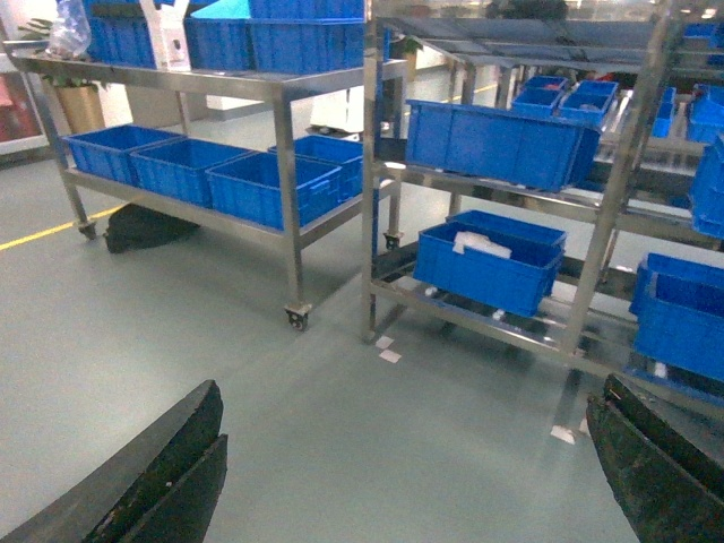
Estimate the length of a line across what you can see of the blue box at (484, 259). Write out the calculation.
True size ≈ 43.3 cm
Edge pixels: (420, 243), (555, 277)
Apparent size = √((555 - 420)² + (277 - 243)²) = 139 px
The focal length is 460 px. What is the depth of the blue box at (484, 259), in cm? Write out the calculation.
Distance = focal length × true size / apparent size = 460 × 43.3 / 139 = 143.3 cm
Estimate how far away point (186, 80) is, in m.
1.524
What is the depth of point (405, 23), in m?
1.173
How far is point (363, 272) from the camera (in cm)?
154.5
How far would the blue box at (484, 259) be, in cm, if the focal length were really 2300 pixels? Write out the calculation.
Distance = focal length × true size / apparent size = 2300 × 43.3 / 139 = 716.5 cm
